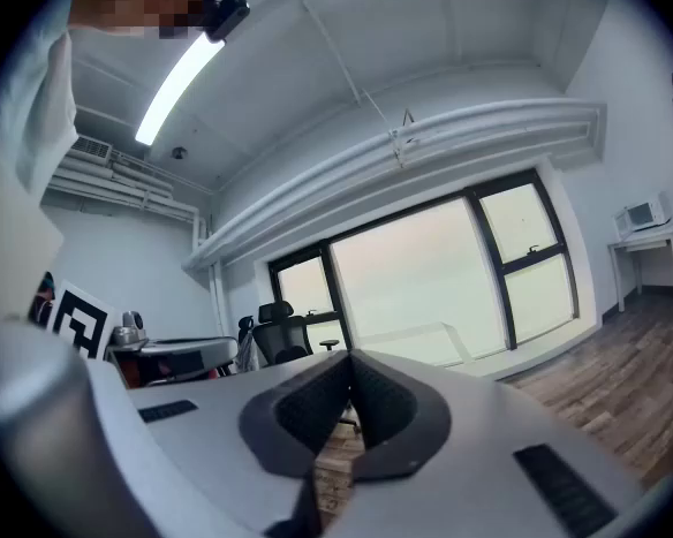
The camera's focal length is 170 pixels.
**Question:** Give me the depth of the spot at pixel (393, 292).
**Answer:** 1.80 metres

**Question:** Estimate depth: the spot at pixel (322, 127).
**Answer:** 1.73 metres

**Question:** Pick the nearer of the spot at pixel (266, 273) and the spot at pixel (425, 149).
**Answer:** the spot at pixel (425, 149)

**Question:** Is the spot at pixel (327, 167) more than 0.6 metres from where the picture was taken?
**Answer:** yes

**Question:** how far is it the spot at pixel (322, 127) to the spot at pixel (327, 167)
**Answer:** 1.09 metres

